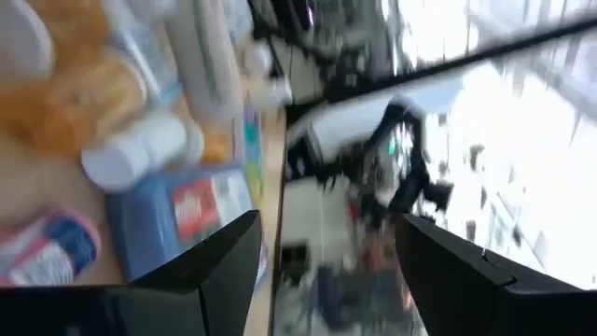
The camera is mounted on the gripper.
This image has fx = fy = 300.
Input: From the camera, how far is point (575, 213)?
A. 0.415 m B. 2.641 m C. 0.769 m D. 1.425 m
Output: B
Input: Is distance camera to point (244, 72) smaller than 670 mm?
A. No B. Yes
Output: B
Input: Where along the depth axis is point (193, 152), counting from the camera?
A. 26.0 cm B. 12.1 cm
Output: A
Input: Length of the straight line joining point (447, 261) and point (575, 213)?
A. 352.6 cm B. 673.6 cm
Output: A
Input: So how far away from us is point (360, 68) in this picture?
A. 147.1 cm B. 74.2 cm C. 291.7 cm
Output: B
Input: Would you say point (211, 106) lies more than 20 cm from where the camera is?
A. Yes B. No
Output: A
